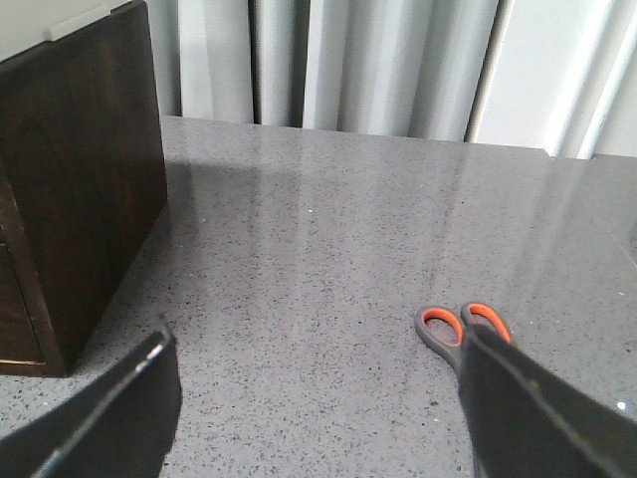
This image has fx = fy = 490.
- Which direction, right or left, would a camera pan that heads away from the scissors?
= left
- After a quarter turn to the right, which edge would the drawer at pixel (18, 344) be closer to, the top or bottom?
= top
